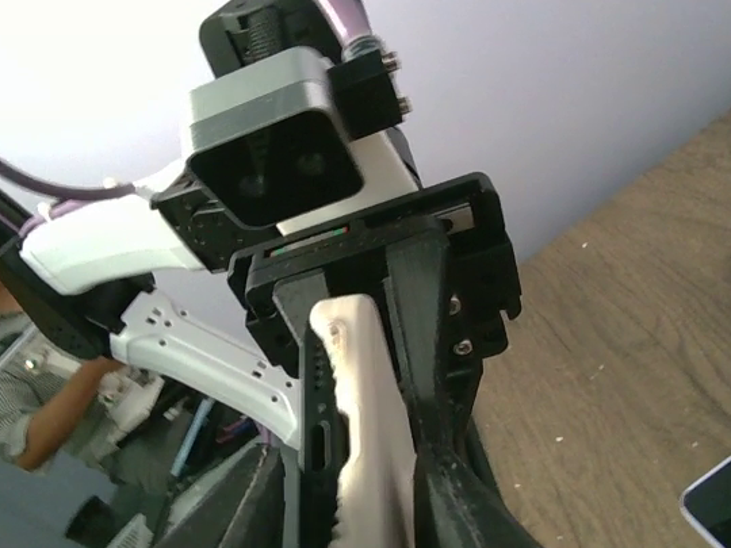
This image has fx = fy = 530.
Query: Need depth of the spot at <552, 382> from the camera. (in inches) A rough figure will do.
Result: approximately 20 in
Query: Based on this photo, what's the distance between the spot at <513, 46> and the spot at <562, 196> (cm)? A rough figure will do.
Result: approximately 21 cm
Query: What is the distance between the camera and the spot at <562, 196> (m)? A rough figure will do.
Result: approximately 0.74 m
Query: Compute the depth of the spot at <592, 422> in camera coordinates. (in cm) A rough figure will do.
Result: approximately 46 cm
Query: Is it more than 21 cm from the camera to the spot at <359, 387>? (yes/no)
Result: no
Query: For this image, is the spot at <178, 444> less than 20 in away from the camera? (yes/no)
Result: no
